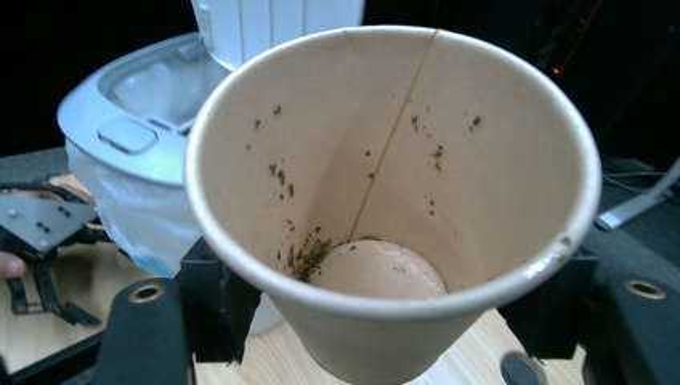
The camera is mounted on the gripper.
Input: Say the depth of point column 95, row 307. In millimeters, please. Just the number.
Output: 387
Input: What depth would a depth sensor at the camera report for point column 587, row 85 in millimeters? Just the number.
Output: 1581
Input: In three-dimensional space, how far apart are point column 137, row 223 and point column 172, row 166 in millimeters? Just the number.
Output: 65
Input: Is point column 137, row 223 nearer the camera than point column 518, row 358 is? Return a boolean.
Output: True
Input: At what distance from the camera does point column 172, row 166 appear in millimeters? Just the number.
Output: 202
